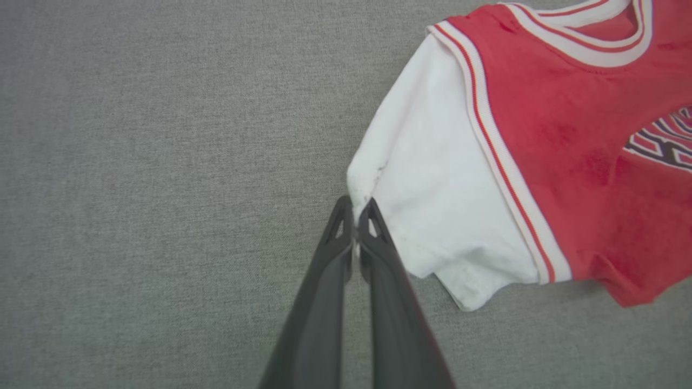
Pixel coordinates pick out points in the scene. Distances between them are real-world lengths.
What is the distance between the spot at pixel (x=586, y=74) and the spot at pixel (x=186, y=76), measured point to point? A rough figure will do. ~0.27 m
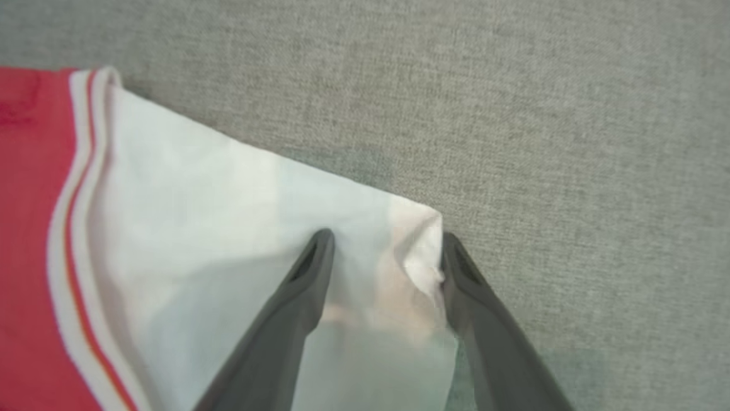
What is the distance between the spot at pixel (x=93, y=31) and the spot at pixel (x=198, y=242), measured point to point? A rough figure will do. ~0.07 m
